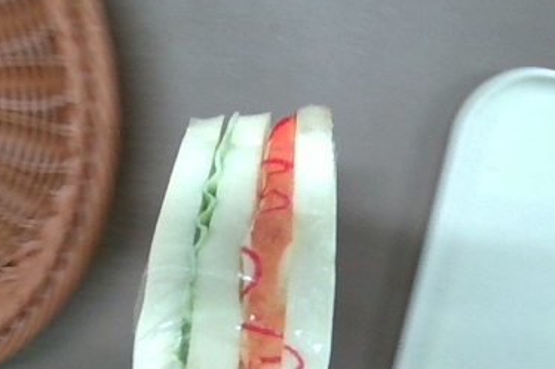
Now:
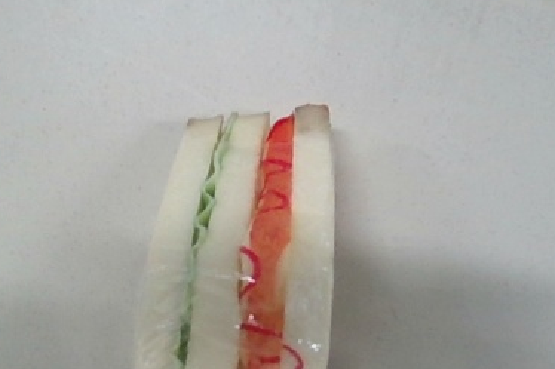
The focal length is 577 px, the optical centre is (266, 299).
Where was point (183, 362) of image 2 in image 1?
moved
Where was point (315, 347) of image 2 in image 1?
moved
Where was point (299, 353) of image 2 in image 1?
moved
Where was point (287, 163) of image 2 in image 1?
moved
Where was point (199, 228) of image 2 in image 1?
moved
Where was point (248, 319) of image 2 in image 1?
moved
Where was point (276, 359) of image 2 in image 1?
moved
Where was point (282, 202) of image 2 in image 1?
moved
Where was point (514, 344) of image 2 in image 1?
out of view
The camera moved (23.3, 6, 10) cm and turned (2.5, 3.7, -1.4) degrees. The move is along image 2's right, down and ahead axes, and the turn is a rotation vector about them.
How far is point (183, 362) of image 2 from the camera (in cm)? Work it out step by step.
Same point in image 1: it moved, so can't triangulate
Depth: about 14.2 cm
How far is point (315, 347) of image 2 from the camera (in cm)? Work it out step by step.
Same point in image 1: it moved, so can't triangulate
Depth: about 14.8 cm
